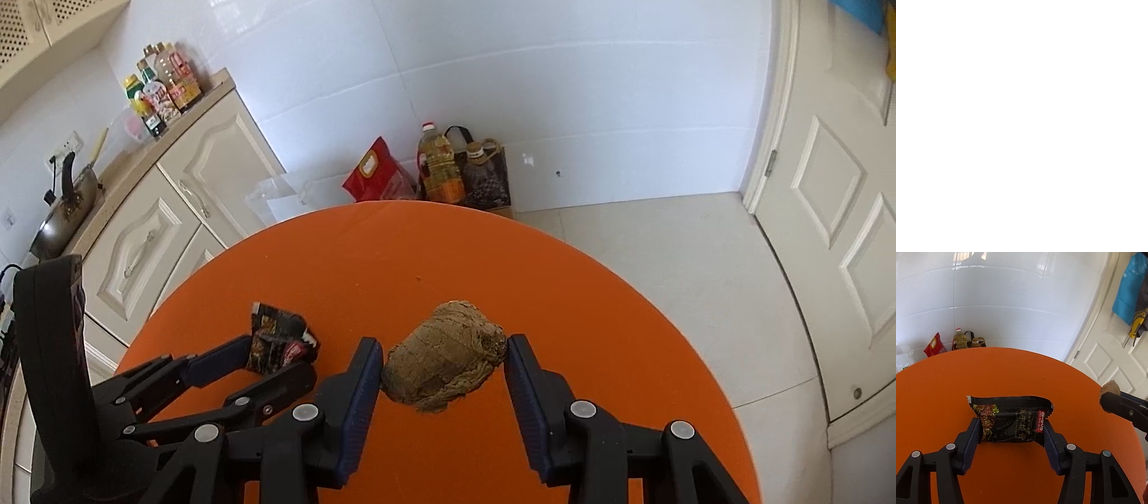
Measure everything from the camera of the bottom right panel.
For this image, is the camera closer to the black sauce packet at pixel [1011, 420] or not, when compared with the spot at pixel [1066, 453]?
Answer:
No
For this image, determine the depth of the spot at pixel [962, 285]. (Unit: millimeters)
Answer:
Looks like 543 millimeters.
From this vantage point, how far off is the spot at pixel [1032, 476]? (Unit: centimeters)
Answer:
That's 10.6 centimeters.
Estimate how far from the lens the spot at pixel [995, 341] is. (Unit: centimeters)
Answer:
The spot at pixel [995, 341] sits about 95.5 centimeters away.
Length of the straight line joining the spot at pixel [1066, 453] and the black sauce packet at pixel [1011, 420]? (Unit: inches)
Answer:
Approximately 2.3 inches.
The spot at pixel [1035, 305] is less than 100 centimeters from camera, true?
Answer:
Yes
